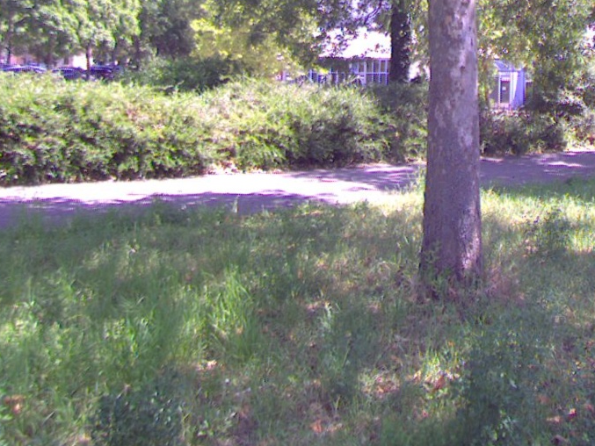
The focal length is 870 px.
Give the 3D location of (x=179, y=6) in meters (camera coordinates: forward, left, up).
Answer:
(78.77, 10.57, 18.79)

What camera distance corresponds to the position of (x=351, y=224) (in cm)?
811

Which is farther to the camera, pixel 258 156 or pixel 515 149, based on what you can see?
pixel 515 149

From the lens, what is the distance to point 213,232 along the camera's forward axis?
776 cm

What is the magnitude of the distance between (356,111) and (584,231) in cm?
694

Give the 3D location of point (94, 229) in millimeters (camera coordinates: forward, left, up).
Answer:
(7522, 1651, -34)

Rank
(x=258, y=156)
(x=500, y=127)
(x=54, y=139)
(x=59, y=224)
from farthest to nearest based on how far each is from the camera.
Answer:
(x=500, y=127), (x=258, y=156), (x=54, y=139), (x=59, y=224)

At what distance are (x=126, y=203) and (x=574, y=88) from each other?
42.1 feet

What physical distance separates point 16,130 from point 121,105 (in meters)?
1.62

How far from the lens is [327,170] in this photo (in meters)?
13.5

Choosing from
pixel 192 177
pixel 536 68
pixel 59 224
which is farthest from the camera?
pixel 536 68

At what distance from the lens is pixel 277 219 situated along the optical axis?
27.0 feet

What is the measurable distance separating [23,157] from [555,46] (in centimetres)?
982

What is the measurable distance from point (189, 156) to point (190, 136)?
328mm

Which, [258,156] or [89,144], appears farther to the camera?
[258,156]

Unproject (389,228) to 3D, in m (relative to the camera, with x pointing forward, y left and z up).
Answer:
(7.91, -0.85, -0.05)

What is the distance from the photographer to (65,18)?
55.5 m

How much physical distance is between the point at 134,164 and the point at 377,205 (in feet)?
14.0

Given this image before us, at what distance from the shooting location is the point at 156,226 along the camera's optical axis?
769 cm

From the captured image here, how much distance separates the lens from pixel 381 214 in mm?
8730

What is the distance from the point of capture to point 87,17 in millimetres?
69653

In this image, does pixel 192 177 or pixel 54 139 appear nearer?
pixel 54 139

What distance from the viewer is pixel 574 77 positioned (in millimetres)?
16860
